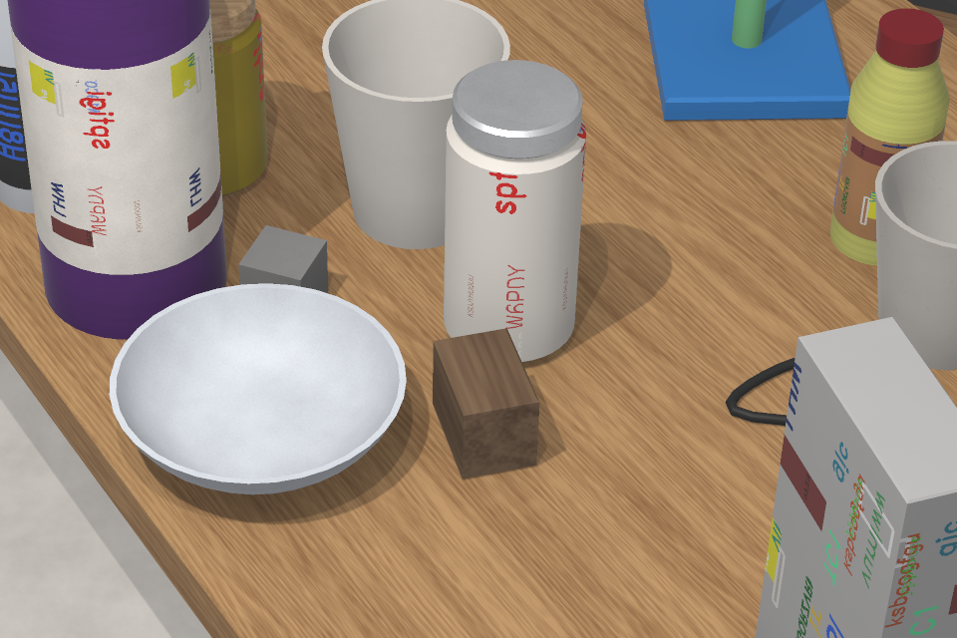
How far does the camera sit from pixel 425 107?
1.124m

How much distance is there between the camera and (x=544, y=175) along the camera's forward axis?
3.470ft

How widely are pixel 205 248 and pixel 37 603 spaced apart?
1.073 meters

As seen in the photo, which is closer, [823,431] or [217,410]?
[823,431]

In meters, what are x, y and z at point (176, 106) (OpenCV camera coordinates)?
(-0.133, -0.094, 1.068)

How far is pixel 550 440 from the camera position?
109.6 centimetres

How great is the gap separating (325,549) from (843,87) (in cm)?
41.7

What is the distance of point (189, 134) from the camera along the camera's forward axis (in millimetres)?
1084

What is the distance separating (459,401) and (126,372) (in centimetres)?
15.2

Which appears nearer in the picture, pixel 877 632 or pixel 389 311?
pixel 877 632

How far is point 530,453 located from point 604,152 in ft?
0.784

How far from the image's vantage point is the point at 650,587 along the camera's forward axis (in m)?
1.029

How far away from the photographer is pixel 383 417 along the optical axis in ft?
3.518

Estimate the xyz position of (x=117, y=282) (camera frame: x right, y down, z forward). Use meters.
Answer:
(-0.167, -0.017, 1.119)

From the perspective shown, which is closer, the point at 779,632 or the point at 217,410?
the point at 779,632

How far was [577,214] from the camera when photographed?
109.3cm

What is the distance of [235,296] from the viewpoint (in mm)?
1120

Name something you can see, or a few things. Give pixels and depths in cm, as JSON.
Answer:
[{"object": "cup", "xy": [401, 129], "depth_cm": 113.5}, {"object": "bottle", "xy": [887, 121], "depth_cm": 113.8}]
